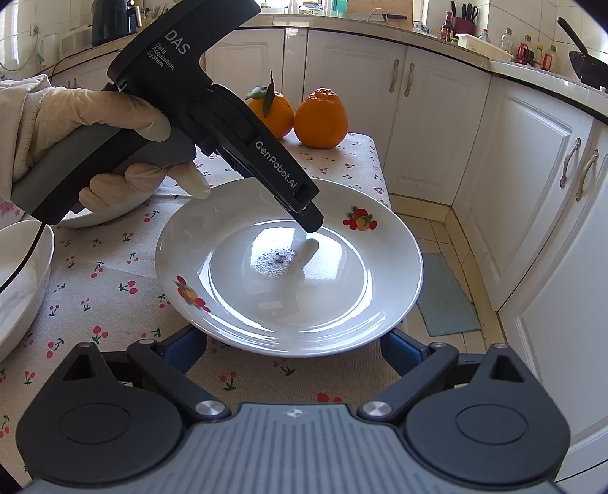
Seen from the camera, of the spot at pixel (x=319, y=55) and the spot at pixel (x=65, y=236) the further one is the spot at pixel (x=319, y=55).
Along the camera's viewing axis, the spot at pixel (x=414, y=159) is 109 cm out.
In terms of distance to the camera, between the spot at pixel (x=305, y=455) and the spot at pixel (x=126, y=317) the larger belongs to the spot at pixel (x=126, y=317).
The distance between the camera and the spot at pixel (x=429, y=271) comes out to 101 cm.
